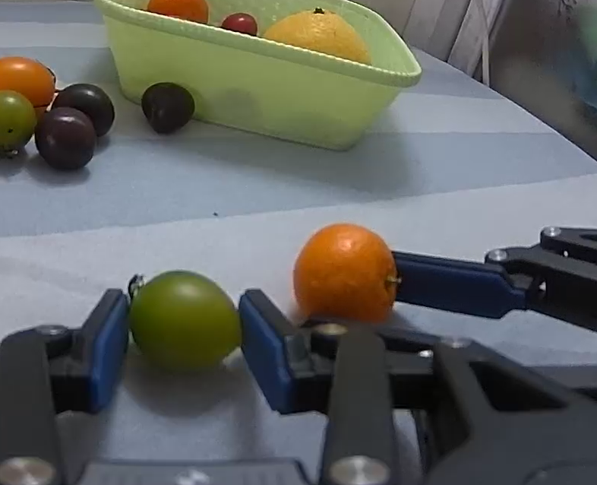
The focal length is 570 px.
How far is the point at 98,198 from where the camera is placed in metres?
0.211

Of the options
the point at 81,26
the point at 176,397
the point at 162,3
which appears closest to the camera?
the point at 176,397

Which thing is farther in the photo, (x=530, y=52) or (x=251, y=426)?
(x=530, y=52)

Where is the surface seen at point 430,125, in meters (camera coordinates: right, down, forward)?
(0.093, -0.079, 0.382)

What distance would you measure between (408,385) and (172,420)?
2.87 inches

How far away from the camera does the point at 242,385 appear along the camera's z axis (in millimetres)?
166

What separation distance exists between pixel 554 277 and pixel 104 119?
0.192 m

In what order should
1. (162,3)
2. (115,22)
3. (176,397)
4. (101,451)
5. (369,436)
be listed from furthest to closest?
(162,3) → (115,22) → (176,397) → (101,451) → (369,436)

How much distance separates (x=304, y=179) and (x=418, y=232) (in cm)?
6.0

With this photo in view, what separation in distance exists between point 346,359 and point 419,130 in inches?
11.53

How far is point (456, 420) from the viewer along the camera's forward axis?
0.083 metres

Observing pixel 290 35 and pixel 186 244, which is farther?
pixel 290 35

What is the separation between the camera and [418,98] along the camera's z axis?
42.4 cm

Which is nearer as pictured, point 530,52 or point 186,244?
point 186,244

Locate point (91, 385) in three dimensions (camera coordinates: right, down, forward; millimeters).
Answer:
(-38, 28, 101)

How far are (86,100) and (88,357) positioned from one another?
156mm

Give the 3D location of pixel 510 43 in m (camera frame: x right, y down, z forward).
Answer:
(0.271, -0.234, 0.640)

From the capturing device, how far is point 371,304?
182 mm

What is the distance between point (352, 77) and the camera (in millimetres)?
256

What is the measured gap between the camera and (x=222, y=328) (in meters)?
0.147

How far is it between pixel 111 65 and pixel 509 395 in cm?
29.5

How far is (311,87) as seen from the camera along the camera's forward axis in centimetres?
26.5

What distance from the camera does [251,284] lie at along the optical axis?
0.201 metres
